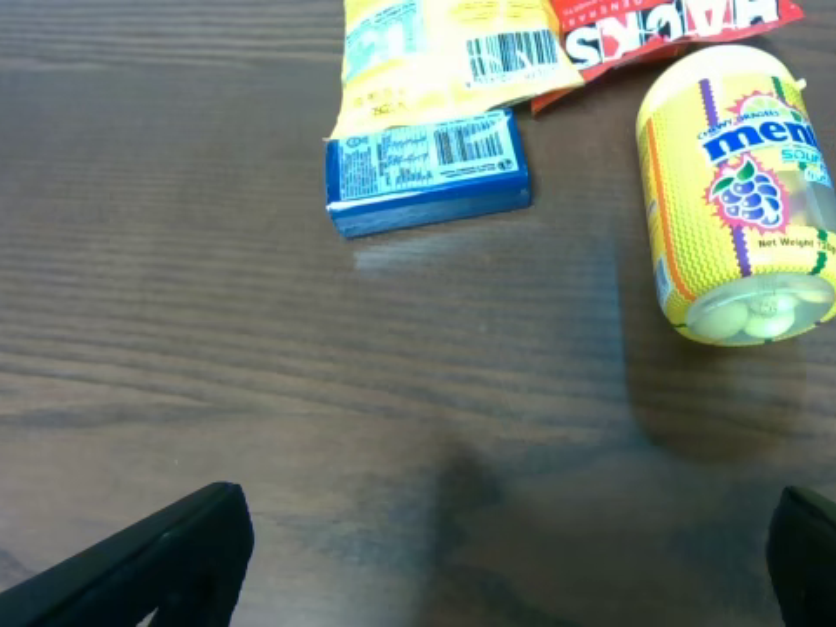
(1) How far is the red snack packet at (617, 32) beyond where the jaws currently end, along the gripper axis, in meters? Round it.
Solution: 0.20 m
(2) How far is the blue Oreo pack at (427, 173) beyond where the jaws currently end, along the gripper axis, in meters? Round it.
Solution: 0.14 m
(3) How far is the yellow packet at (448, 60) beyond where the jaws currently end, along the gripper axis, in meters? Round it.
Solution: 0.19 m
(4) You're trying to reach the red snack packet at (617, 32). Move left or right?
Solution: right
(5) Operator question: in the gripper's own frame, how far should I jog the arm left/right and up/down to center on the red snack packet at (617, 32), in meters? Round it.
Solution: right 0.05 m, up 0.07 m
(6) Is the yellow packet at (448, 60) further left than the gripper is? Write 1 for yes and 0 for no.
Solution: 1
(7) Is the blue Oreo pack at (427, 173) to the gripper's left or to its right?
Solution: left
